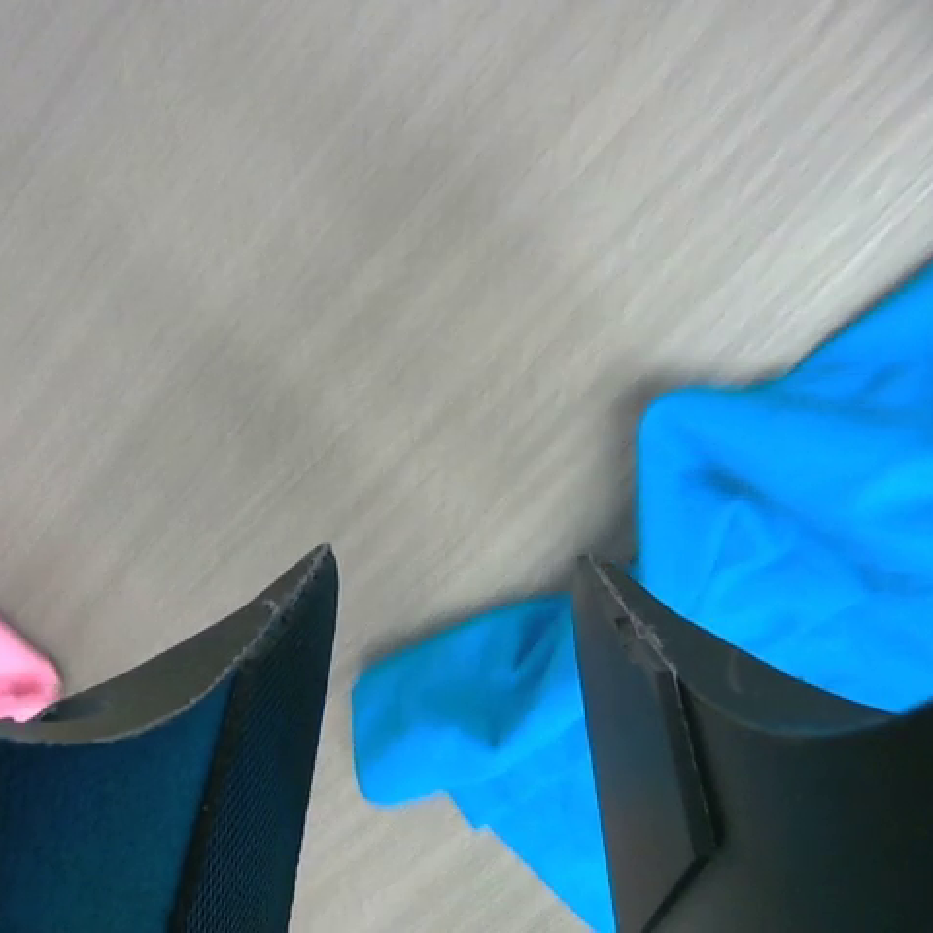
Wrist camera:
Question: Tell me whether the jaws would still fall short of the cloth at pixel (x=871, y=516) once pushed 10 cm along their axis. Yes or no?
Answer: no

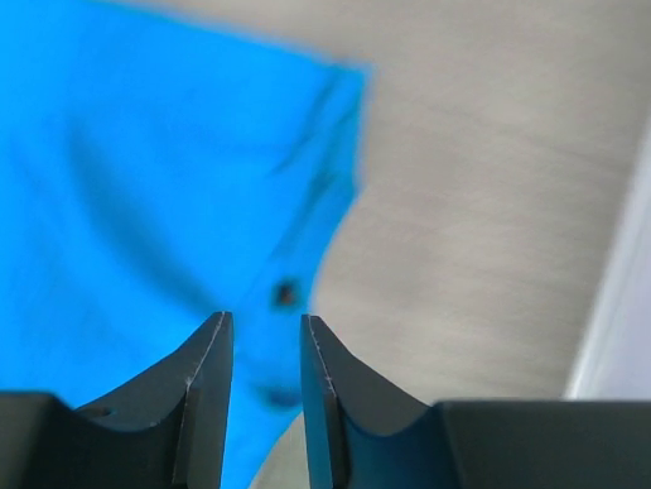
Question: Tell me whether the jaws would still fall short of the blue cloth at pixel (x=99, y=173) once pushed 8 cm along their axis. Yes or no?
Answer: yes

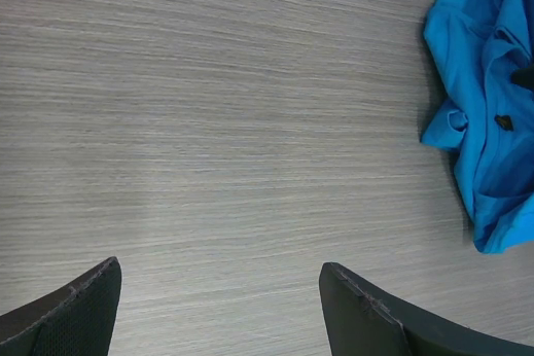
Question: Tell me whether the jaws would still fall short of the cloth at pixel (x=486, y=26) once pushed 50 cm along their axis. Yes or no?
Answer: no

